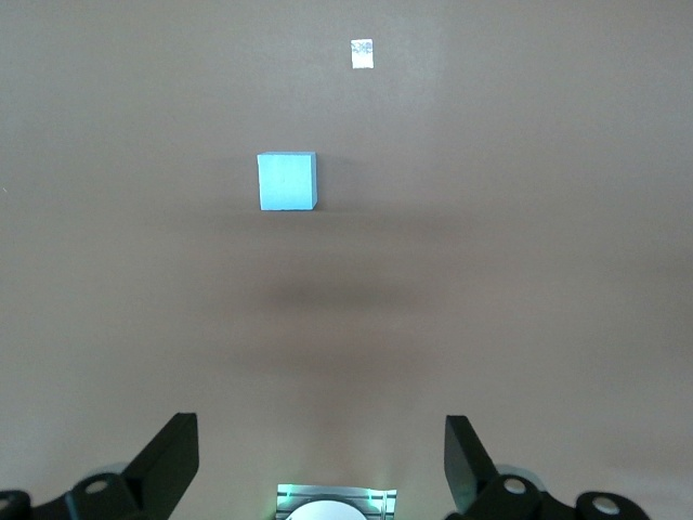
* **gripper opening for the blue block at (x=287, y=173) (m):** 0.064
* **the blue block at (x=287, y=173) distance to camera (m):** 0.471
